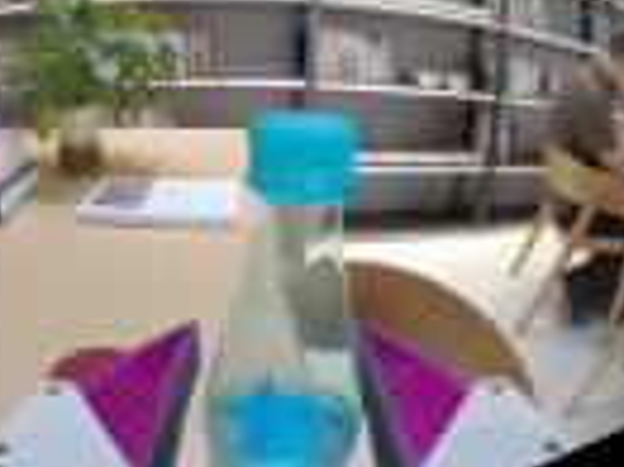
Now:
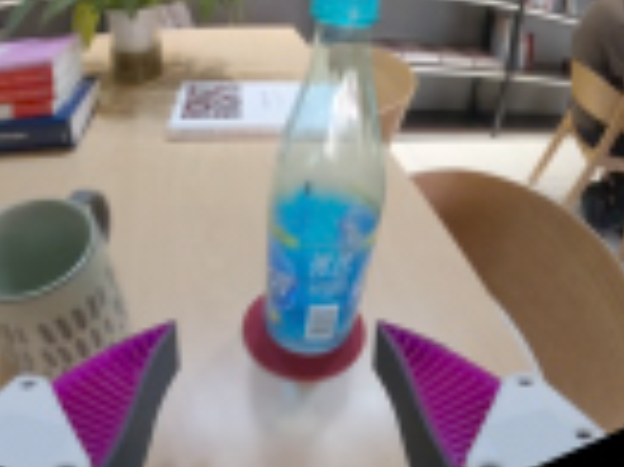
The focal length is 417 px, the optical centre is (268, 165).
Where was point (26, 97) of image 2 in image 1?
out of view
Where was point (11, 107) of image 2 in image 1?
out of view
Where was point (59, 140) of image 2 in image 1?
out of view
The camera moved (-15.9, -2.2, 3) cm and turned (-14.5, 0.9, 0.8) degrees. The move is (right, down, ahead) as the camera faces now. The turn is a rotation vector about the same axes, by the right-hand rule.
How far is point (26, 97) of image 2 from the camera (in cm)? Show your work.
In image 1: out of view, so can't triangulate
Depth by eye ≈ 46.9 cm
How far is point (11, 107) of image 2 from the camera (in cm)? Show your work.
In image 1: out of view, so can't triangulate
Depth by eye ≈ 46.9 cm
